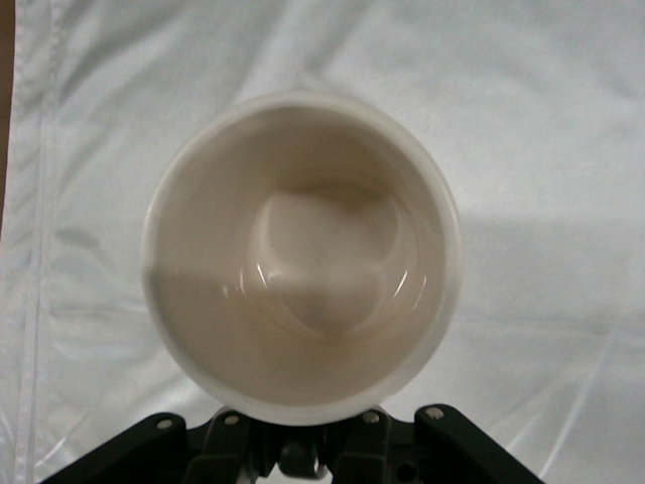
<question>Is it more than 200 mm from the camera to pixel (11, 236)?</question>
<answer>yes</answer>
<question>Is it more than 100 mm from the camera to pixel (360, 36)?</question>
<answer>yes</answer>
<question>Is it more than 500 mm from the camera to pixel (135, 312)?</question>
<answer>no</answer>
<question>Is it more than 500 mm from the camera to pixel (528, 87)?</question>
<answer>no</answer>
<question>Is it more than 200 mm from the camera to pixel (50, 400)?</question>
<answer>yes</answer>
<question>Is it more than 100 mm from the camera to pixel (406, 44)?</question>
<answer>yes</answer>
